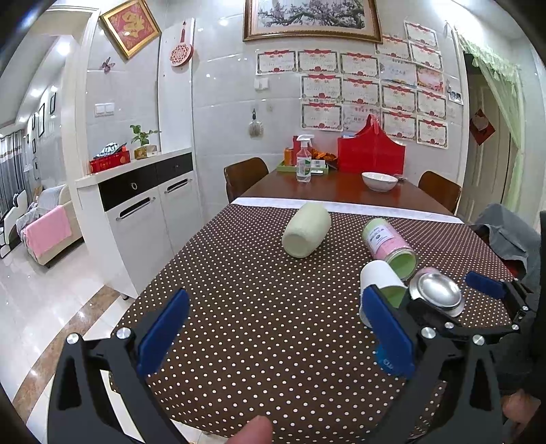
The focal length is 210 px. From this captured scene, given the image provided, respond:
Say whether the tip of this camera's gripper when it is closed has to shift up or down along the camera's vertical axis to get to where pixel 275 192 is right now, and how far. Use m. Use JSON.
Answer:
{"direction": "up", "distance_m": 0.165}

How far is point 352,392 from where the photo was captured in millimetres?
156

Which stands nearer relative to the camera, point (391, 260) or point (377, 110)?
point (391, 260)

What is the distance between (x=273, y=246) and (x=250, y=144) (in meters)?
1.176

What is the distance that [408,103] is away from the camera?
3.358 ft

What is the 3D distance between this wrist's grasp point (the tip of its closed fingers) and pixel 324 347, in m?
0.149

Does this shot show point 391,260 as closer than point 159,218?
Yes

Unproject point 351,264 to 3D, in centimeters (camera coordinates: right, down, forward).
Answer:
(14.1, 6.7, 36.4)

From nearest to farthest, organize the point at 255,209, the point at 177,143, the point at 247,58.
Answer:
the point at 255,209
the point at 247,58
the point at 177,143

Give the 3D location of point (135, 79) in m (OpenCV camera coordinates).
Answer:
(-1.077, -1.143, 1.042)

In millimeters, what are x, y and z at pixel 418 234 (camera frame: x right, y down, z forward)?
(378, 17, 460)

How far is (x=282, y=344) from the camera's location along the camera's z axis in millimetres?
222

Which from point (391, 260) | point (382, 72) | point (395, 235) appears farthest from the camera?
point (382, 72)

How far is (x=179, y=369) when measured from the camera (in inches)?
7.06

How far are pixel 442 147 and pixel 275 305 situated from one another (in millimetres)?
1609

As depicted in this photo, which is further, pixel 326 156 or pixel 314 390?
pixel 326 156

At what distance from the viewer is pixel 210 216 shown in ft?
5.656

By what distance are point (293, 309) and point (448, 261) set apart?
364 mm

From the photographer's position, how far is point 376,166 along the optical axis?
1.098 m

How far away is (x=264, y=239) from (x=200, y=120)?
138.5 centimetres

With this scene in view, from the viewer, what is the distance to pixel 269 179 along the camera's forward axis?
3.211ft

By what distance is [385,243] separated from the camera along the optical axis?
319 mm

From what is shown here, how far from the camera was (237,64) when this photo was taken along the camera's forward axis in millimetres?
1160

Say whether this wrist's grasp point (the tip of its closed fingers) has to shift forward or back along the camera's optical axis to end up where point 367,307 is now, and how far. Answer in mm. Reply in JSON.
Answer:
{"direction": "back", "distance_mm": 30}

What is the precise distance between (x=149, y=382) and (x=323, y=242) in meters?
0.402

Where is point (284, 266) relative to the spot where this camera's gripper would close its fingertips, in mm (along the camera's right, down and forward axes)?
(18, 33, 235)

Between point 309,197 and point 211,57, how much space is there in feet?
4.613
